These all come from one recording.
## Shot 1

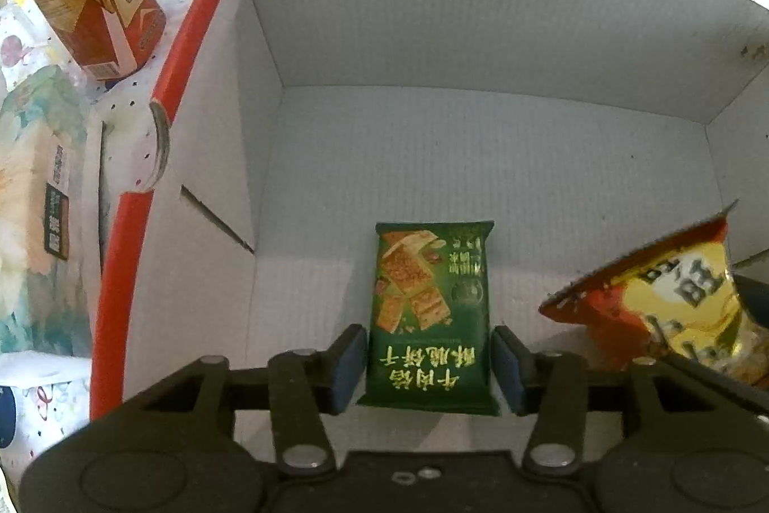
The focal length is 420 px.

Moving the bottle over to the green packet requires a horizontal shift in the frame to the right.
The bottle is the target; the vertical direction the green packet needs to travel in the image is up.
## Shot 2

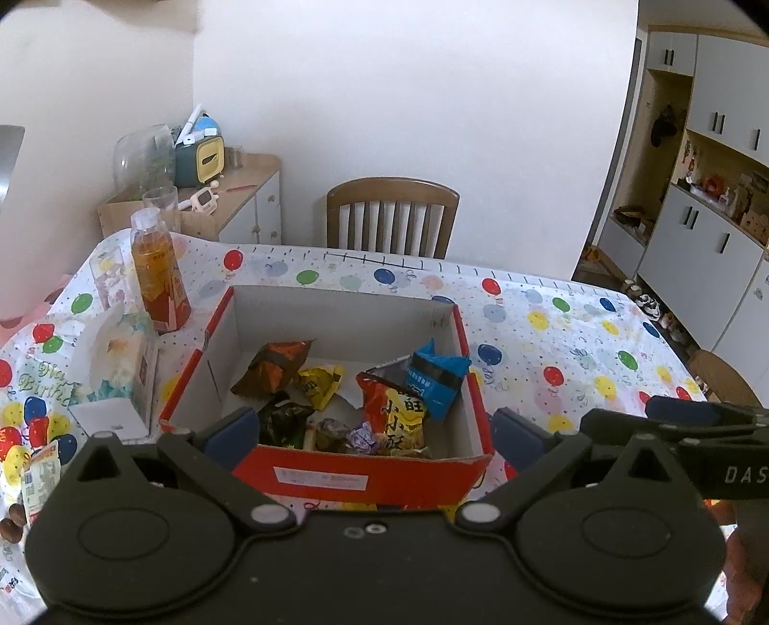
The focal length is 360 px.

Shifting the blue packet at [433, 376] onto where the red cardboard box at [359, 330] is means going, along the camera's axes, 7.7 centimeters to the left, 4.4 centimeters up and 9.4 centimeters forward.
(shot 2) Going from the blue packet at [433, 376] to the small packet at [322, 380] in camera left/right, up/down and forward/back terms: 11.8 centimeters to the left, 1.2 centimeters down and 5.1 centimeters forward.
